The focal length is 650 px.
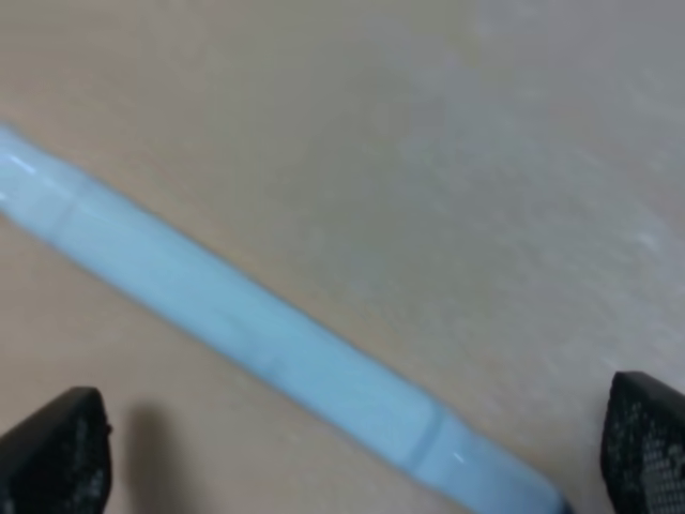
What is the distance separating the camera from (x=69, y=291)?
0.136 meters

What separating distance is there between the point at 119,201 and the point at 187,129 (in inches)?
0.87

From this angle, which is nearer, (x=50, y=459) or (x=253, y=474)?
(x=50, y=459)

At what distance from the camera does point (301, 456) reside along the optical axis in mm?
144

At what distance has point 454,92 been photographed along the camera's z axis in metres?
0.142

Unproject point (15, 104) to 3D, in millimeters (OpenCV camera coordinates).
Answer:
(-66, -31, 132)

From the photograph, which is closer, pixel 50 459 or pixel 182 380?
pixel 50 459

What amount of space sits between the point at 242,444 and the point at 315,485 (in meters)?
0.019

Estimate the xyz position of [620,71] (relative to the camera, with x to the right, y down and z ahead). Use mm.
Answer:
(61, -41, 145)

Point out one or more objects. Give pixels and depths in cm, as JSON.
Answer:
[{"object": "pen", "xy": [269, 343], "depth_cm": 12.7}]

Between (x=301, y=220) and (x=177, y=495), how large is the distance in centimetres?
6.5

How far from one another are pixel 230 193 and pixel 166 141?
0.017m

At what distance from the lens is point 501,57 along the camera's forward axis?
14.2cm

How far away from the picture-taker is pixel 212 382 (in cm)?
14.1

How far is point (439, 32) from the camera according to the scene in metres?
0.141

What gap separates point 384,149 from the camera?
14.1cm

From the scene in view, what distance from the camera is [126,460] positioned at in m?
0.140

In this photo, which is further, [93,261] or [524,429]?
[524,429]
